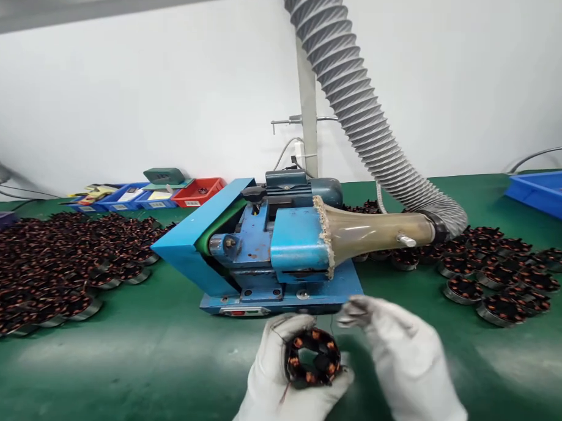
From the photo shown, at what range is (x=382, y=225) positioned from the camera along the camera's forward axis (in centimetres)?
27.9

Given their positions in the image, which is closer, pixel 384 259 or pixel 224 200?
pixel 224 200

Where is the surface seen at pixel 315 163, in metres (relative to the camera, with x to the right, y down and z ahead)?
(0.115, -0.208, 0.655)

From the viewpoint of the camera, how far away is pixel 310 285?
13.24 inches

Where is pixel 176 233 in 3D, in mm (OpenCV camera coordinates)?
(-130, 38, 249)

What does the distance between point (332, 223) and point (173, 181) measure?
0.76 m

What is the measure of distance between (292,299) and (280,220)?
0.17 meters

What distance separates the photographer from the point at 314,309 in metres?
0.32

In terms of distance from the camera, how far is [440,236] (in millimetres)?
277

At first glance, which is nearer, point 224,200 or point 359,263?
point 224,200

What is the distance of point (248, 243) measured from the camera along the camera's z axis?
0.29 m

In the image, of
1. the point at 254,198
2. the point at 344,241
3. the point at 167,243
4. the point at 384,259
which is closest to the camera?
the point at 167,243

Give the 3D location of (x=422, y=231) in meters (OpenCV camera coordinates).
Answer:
(0.212, 0.042, 0.279)

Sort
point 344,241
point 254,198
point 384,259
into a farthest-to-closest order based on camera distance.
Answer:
point 384,259
point 254,198
point 344,241

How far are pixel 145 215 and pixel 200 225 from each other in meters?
0.53

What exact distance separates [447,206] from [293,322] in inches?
12.75

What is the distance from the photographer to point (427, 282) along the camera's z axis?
37.0cm

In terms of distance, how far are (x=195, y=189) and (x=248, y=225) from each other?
62.2 centimetres

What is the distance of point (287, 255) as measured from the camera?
243mm

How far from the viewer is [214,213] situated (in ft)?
0.98

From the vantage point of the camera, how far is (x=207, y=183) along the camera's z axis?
33.22 inches

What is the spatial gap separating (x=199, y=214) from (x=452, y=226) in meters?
0.38
